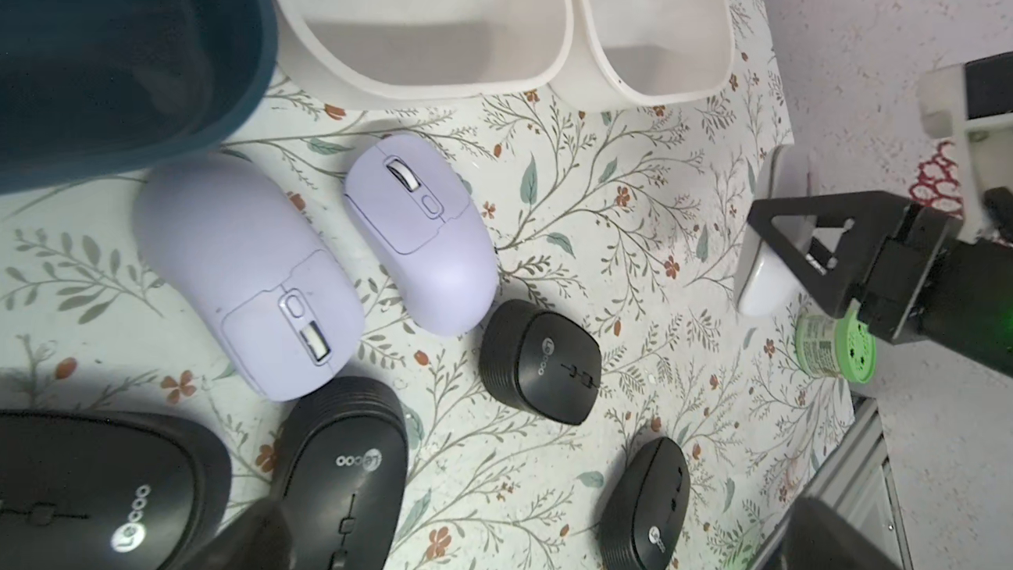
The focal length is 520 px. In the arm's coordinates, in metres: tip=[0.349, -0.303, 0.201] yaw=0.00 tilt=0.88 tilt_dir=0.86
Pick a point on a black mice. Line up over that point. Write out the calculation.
Black mice: pixel (32, 507)
Going straight down, the gripper lands at: (296, 401)
Error right in the picture ≈ -0.083 m
Error up in the picture ≈ -0.024 m
Picture right, in the arm's axes = (cos(yaw), sin(yaw)) = (cos(0.00), sin(0.00)) = (1.000, 0.000)
Picture up, in the arm's axes = (-sin(yaw), cos(yaw)) = (0.000, 1.000)
Move = error right × picture right + error up × picture up = -0.083 × (1.000, 0.000) + (-0.024) × (0.000, 1.000) = (-0.083, -0.024) m
Goal = tip + move = (0.349, -0.303) + (-0.083, -0.024) = (0.266, -0.327) m
Length of the move = √((-0.083)² + (-0.024)²) = 0.086 m
Already lined up (within 0.02 m)? 0.086 ≥ 0.02, so no
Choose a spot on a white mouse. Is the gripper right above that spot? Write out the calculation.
White mouse: pixel (230, 243)
Going straight down, the gripper lands at: (296, 401)
Error right in the picture ≈ -0.033 m
Error up in the picture ≈ 0.063 m
Picture right, in the arm's axes = (cos(yaw), sin(yaw)) = (cos(0.00), sin(0.00)) = (1.000, 0.000)
Picture up, in the arm's axes = (-sin(yaw), cos(yaw)) = (0.000, 1.000)
Move = error right × picture right + error up × picture up = -0.033 × (1.000, 0.000) + 0.063 × (0.000, 1.000) = (-0.033, 0.063) m
Goal = tip + move = (0.349, -0.303) + (-0.033, 0.063) = (0.316, -0.240) m
Length of the move = √((-0.033)² + 0.063²) = 0.071 m
Lined up (within 0.02 m)? 0.071 ≥ 0.02, so no
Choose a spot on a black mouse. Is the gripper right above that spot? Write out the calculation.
Black mouse: pixel (641, 522)
Going straight down, the gripper lands at: (296, 401)
Error right in the picture ≈ 0.218 m
Error up in the picture ≈ -0.094 m
Picture right, in the arm's axes = (cos(yaw), sin(yaw)) = (cos(0.00), sin(0.00)) = (1.000, 0.000)
Picture up, in the arm's axes = (-sin(yaw), cos(yaw)) = (0.000, 1.000)
Move = error right × picture right + error up × picture up = 0.218 × (1.000, 0.000) + (-0.094) × (0.000, 1.000) = (0.218, -0.094) m
Goal = tip + move = (0.349, -0.303) + (0.218, -0.094) = (0.567, -0.397) m
Length of the move = √(0.218² + (-0.094)²) = 0.237 m
Lined up (within 0.02 m)? 0.237 ≥ 0.02, so no
